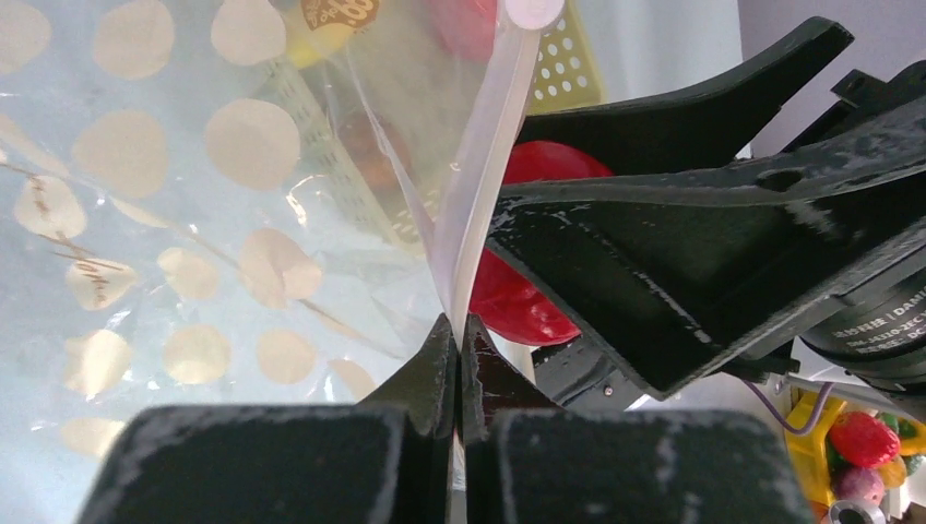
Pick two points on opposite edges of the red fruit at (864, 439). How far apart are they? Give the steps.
True size ≈ 7.8 cm
Opposite edges: (850, 462), (877, 419)
Apparent size = sqrt((877 - 850)^2 + (462 - 419)^2) = 51 px
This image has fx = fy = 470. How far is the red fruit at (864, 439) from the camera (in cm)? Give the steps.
Depth = focal length * true size / apparent size = 470 * 7.8 / 51 = 71.9 cm
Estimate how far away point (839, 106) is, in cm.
15.8
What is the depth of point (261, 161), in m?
0.293
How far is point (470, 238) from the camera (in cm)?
13.3
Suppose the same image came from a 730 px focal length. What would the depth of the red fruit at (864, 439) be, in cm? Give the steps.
Depth = focal length * true size / apparent size = 730 * 7.8 / 51 = 111.6 cm
